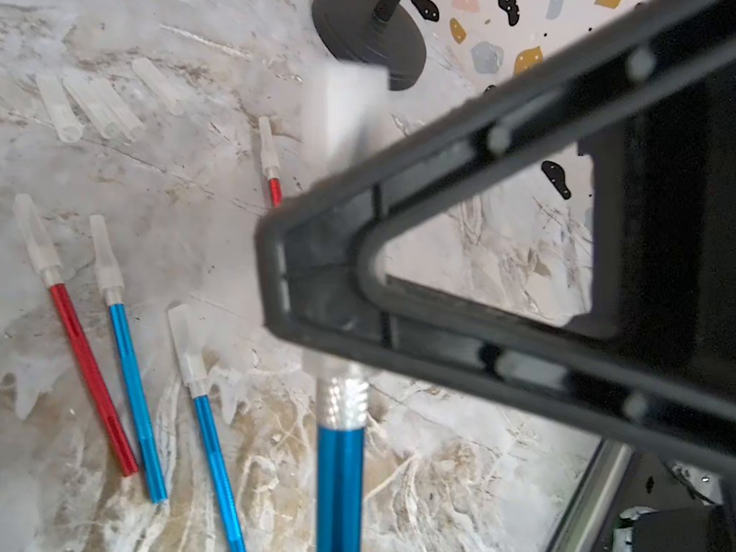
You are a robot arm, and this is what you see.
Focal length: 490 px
quick check: the blue knife located at [338, 496] or the capped knives located at [134, 399] closer to cam? Tell me briefly.
The blue knife, I think.
quick check: the spot at [408, 319] or the spot at [245, 77] closer to cam? Tell me briefly.
The spot at [408, 319], I think.
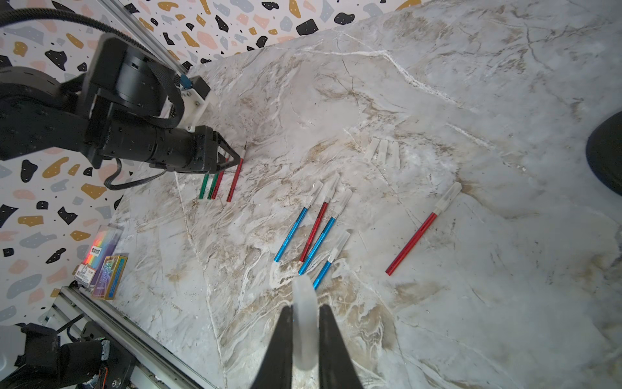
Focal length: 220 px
quick check: the spot at [434, 34] or the lone capped red knife located at [415, 241] closer to cam? Tell me briefly.
The lone capped red knife located at [415, 241], I think.
quick check: the cloudy white cap located at [304, 330] or the spot at [140, 238] closer to cam? Tell me briefly.
The cloudy white cap located at [304, 330], I think.
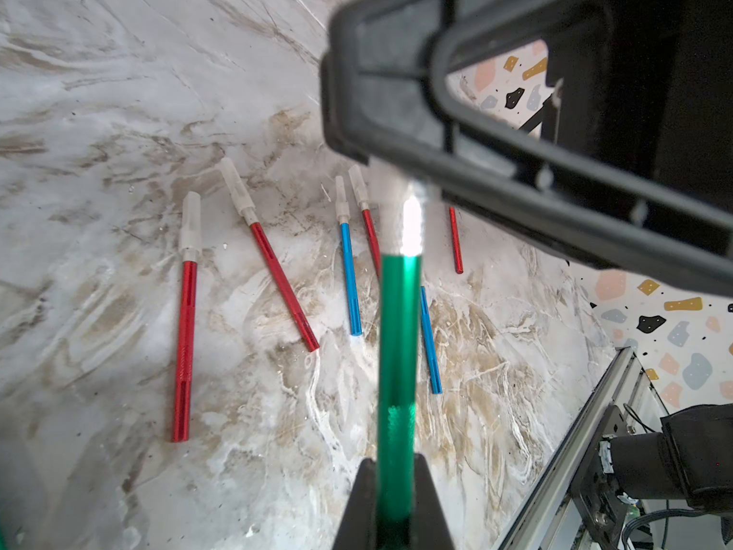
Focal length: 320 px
quick check: the spot at [227, 232] or the loose knives located at [183, 340] closer to cam? Tell me briefly.
The loose knives located at [183, 340], I think.
quick check: the spot at [145, 205] or the spot at [77, 401] closer to cam? Tell me briefly.
The spot at [77, 401], I think.
